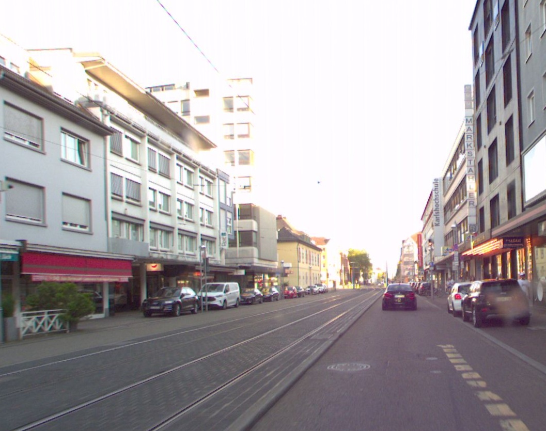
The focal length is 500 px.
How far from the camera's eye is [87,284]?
101 ft

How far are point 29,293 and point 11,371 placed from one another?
16309 millimetres

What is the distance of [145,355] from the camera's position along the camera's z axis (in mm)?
11628

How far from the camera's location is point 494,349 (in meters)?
10.1

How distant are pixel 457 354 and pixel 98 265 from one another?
2194cm

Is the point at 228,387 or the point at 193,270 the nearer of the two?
the point at 228,387

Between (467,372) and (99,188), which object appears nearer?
(467,372)

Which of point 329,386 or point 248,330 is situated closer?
point 329,386

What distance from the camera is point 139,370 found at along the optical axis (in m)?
9.46

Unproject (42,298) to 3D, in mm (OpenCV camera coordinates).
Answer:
(-8570, 3330, 21851)

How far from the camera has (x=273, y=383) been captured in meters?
7.22

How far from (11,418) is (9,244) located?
1717 centimetres

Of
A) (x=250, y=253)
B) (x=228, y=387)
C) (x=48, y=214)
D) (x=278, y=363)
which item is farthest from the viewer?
(x=250, y=253)

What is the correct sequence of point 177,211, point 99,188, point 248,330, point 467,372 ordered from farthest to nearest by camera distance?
point 177,211 → point 99,188 → point 248,330 → point 467,372

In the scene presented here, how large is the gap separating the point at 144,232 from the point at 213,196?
14.6 metres

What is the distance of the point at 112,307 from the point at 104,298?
24.5ft

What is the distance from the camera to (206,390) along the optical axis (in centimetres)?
705

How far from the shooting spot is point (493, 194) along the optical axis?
1162 inches

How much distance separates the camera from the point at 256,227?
63.2 meters

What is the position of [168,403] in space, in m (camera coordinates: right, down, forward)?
(-1.24, 2.32, 6.47)

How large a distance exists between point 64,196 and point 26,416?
23.7 meters

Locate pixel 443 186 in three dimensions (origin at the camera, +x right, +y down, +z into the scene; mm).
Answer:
(22374, -3967, 63038)

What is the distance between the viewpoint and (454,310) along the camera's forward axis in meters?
19.9
